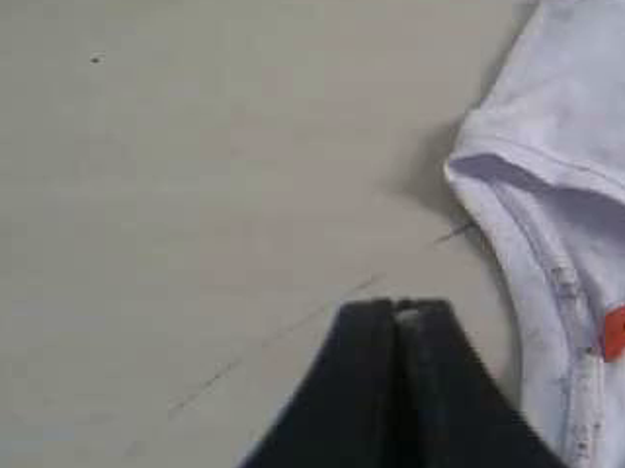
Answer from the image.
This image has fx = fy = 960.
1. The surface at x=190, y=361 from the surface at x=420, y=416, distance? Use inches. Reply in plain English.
The vector from the surface at x=190, y=361 to the surface at x=420, y=416 has a length of 10.7 inches.
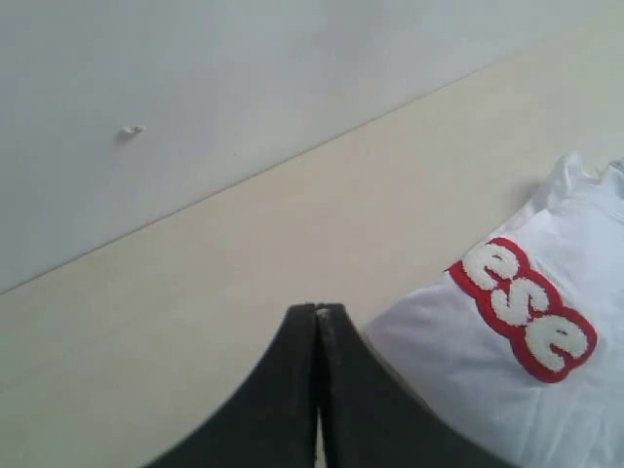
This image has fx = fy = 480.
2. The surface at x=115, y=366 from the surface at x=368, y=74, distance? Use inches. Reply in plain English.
The vector from the surface at x=115, y=366 to the surface at x=368, y=74 has a length of 15.9 inches.
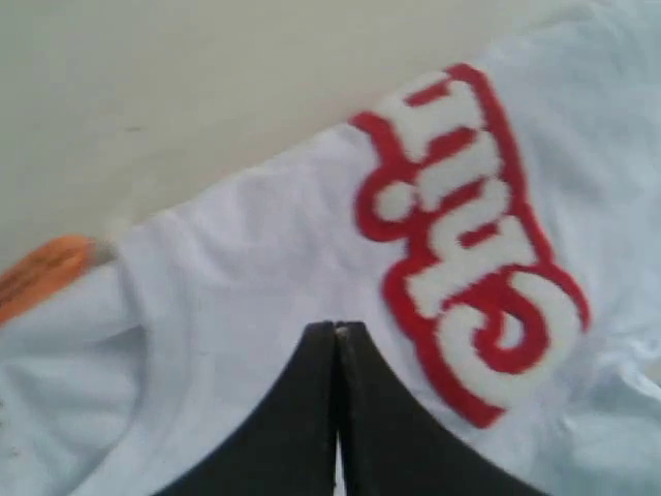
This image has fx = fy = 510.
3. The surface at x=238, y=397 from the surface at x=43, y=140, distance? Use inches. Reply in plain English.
The vector from the surface at x=238, y=397 to the surface at x=43, y=140 has a length of 5.8 inches.
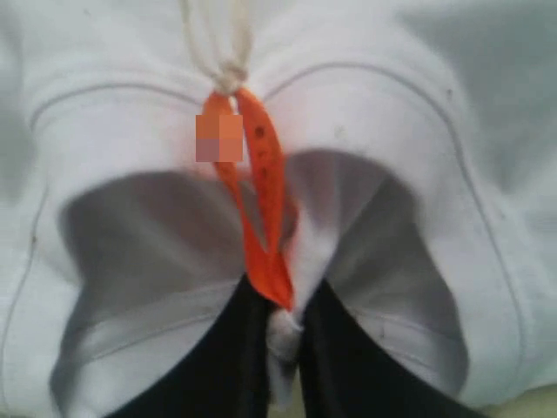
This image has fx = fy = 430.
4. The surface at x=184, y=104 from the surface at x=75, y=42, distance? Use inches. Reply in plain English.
The vector from the surface at x=184, y=104 to the surface at x=75, y=42 has a length of 1.2 inches.
